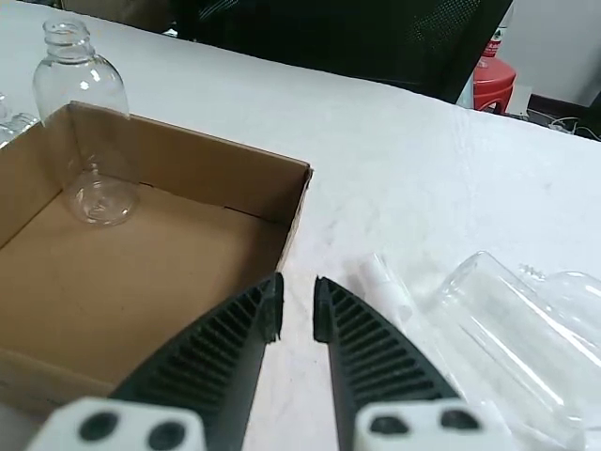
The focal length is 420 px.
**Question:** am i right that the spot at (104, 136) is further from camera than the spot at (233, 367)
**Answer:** Yep

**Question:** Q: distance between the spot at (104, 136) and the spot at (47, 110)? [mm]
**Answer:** 30 mm

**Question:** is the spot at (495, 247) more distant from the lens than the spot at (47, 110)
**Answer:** Yep

